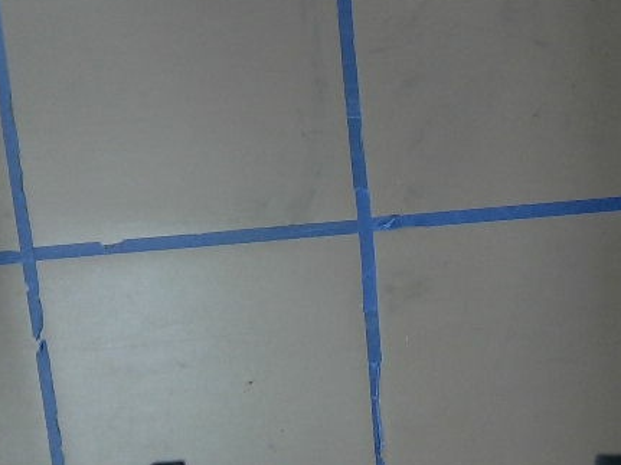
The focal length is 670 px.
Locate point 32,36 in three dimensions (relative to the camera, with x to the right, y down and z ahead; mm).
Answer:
(-191, -135, 468)

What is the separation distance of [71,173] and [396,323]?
255 mm

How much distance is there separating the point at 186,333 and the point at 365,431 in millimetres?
150

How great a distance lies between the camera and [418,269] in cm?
47.5

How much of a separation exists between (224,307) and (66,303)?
0.115 m

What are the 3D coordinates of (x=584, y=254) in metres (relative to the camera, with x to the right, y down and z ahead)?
(0.193, 0.015, 0.466)

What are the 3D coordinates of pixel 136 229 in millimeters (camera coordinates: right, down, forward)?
(-124, -2, 483)

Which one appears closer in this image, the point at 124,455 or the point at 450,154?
the point at 450,154

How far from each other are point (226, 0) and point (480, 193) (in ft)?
0.718

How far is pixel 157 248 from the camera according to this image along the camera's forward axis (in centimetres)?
48.4

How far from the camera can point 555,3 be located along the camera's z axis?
1.455 ft

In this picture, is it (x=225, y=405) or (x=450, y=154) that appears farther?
(x=225, y=405)

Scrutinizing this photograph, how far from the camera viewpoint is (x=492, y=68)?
0.452 m

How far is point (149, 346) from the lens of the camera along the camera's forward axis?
494mm

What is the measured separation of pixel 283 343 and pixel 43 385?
181mm

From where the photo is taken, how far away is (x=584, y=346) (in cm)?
47.5

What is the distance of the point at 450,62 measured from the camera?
0.453m

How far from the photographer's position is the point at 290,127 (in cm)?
46.6

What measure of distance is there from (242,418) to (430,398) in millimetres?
139

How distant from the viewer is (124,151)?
47.5 centimetres

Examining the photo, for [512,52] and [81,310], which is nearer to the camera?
[512,52]
